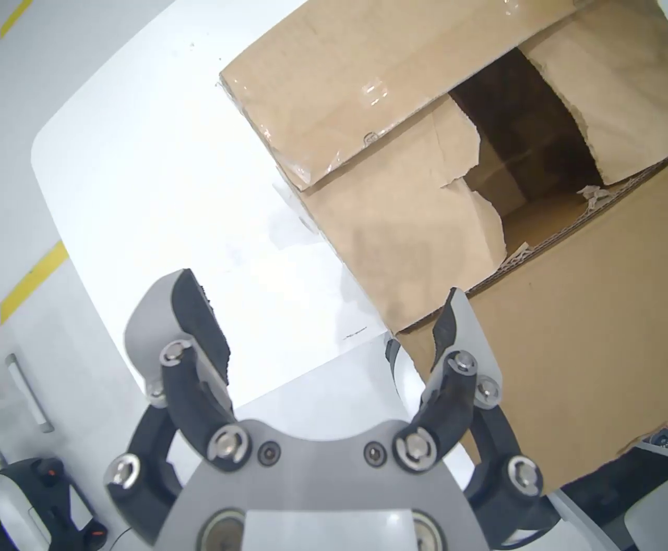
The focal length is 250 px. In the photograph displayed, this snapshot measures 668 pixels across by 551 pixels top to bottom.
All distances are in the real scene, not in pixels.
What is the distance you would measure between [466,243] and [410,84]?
110mm

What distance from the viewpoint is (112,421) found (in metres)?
1.143

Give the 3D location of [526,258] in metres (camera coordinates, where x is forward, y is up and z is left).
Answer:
(0.167, 0.014, -0.140)

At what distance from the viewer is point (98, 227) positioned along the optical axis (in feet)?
1.271

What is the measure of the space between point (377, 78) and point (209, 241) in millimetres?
300

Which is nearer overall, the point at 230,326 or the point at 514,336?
the point at 514,336

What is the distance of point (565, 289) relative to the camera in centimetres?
15.3

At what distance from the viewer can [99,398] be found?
1148 mm

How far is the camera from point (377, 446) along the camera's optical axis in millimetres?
59

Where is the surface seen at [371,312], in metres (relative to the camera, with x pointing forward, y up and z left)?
(0.340, -0.047, -0.064)

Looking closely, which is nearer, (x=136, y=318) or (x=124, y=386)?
(x=136, y=318)

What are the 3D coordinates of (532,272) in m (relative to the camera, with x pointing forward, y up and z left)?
(0.160, 0.004, -0.138)

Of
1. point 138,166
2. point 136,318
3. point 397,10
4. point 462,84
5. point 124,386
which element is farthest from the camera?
point 124,386

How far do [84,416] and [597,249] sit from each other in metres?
1.875

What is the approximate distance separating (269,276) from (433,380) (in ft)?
0.973

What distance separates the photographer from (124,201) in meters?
0.377

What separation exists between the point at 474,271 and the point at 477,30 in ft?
0.524

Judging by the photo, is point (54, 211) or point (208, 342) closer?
point (208, 342)

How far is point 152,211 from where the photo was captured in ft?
1.221

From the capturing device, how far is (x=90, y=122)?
1.231 ft

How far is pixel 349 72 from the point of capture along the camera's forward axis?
160 millimetres

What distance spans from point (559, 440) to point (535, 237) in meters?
0.145

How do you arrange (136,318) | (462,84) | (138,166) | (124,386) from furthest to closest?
(124,386) > (138,166) > (462,84) > (136,318)
